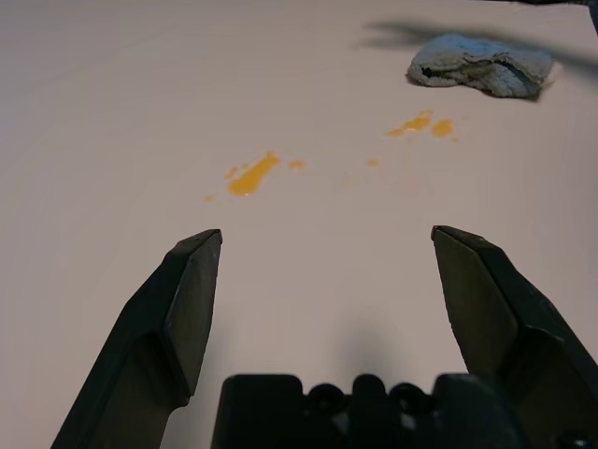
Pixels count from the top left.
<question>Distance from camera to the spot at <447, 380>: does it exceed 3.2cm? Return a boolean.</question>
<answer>True</answer>
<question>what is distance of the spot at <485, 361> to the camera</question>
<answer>The spot at <485, 361> sits about 8.9cm away.</answer>
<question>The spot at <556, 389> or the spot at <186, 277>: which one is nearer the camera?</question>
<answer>the spot at <556, 389></answer>
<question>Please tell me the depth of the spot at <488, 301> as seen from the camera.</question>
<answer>Around 8.8cm.</answer>
